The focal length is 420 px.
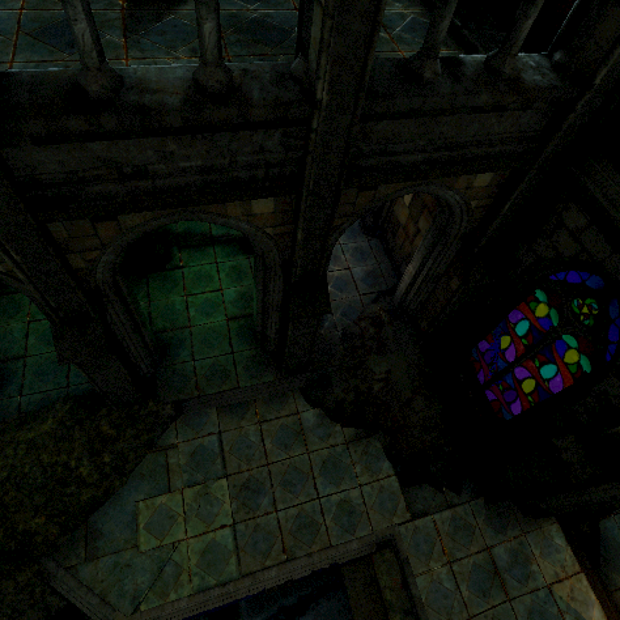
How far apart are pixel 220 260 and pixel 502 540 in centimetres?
825

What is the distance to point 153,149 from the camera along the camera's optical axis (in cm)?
400

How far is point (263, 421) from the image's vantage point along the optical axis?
8743 mm

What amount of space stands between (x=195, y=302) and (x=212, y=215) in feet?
16.1

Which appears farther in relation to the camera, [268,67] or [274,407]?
[274,407]

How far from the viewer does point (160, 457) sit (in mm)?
8187

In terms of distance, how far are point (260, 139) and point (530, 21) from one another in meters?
3.00

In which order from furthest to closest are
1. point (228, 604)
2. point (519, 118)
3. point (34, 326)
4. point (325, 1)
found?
point (34, 326), point (228, 604), point (519, 118), point (325, 1)

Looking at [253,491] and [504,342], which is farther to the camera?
[504,342]

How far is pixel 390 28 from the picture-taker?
665 centimetres

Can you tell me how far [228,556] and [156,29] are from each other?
27.9ft

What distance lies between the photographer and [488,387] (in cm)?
889

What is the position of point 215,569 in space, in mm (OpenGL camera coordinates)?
(-1578, -4268, -7439)

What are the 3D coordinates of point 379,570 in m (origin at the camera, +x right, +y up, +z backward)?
(1.23, -4.52, -7.79)

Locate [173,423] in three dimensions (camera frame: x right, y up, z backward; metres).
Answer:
(-2.67, -2.16, -8.47)

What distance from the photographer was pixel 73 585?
716cm

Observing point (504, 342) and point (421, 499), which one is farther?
point (504, 342)

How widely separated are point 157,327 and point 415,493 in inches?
246

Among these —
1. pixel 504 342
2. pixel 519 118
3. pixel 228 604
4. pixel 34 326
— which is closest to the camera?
pixel 519 118

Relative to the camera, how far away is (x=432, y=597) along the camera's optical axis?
25.0 ft

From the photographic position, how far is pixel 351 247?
1088 centimetres

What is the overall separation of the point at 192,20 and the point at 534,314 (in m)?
10.0

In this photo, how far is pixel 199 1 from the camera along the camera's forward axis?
3.13 meters
